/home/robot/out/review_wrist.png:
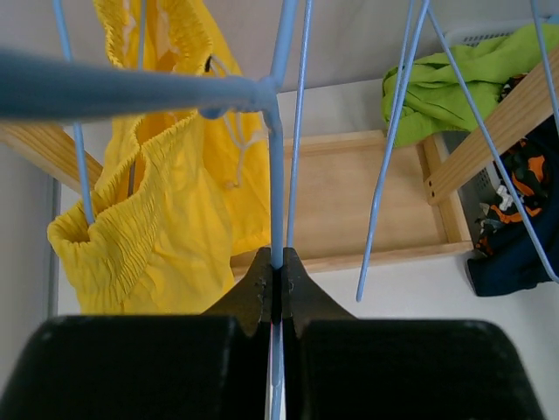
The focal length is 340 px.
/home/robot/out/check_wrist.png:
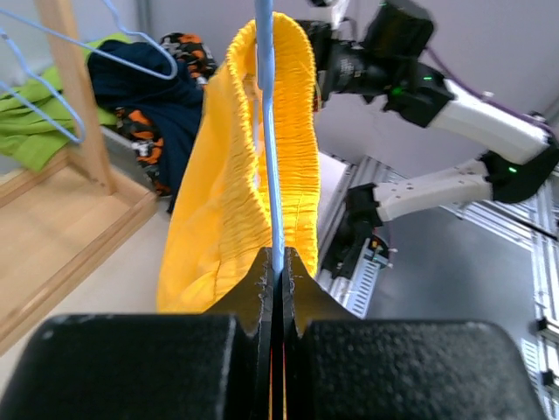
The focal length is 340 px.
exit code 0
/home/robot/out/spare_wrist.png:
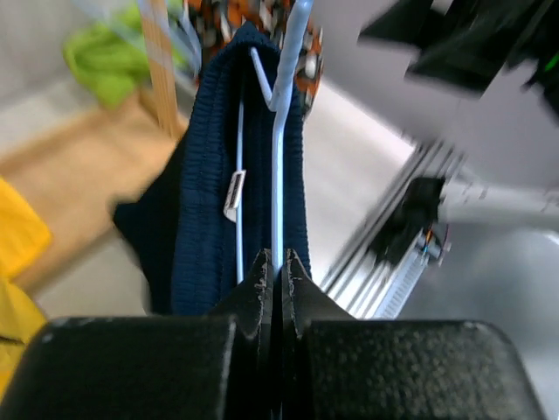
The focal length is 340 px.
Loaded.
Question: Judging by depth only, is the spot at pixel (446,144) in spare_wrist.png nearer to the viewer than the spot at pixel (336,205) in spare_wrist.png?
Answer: nope

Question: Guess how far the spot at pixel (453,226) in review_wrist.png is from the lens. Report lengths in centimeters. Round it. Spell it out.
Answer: fifty-eight centimetres

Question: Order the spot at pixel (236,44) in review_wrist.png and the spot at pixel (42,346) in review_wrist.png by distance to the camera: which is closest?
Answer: the spot at pixel (42,346) in review_wrist.png

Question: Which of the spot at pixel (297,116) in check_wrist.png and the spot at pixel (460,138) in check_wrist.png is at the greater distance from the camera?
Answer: the spot at pixel (460,138) in check_wrist.png

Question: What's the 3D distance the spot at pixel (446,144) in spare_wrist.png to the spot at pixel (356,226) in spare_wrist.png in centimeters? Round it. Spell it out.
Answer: thirty-seven centimetres

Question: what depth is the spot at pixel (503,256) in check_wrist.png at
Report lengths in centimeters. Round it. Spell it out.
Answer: eighty-six centimetres

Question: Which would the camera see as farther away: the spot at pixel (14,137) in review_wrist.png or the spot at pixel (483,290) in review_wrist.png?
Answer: the spot at pixel (483,290) in review_wrist.png

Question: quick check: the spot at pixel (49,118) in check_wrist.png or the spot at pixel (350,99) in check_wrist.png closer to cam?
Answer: the spot at pixel (49,118) in check_wrist.png

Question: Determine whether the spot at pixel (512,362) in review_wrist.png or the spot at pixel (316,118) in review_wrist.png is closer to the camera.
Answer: the spot at pixel (512,362) in review_wrist.png

